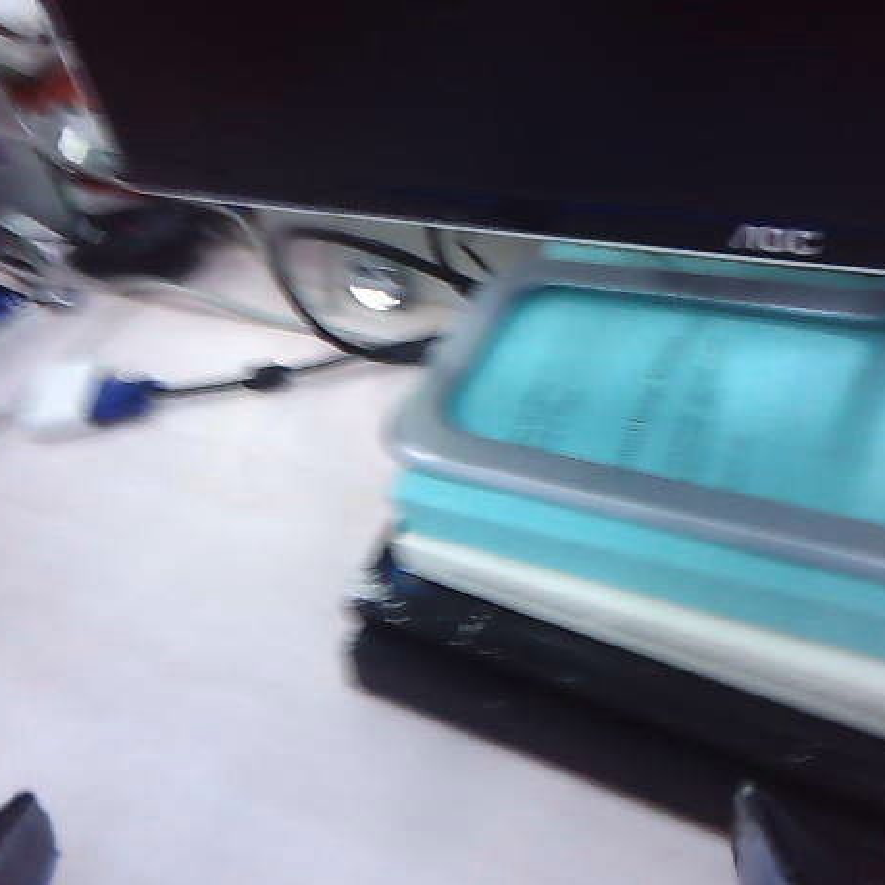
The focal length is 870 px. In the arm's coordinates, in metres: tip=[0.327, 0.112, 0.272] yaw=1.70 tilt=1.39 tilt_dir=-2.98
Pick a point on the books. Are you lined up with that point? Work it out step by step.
Books: pixel (755, 503)
Where the gripper would land if lowered vertically: below the picture
Gap right in the picture ≈ 0.083 m
Gap up in the picture ≈ 0.173 m
Picture right, in the arm's axes = (cos(yaw), sin(yaw)) = (cos(1.70), sin(1.70)) = (-0.129, 0.992)
Picture up, in the arm's axes = (-sin(yaw), cos(yaw)) = (-0.992, -0.129)
Move = gap right × picture right + gap up × picture up = 0.083 × (-0.129, 0.992) + 0.173 × (-0.992, -0.129) = (-0.182, 0.060) m
Goal = tip + move = (0.327, 0.112) + (-0.182, 0.060) = (0.145, 0.172) m
Distance to move = √((-0.182)² + 0.060²) = 0.192 m
Lined up (within 0.02 m)? 0.192 ≥ 0.02, so no
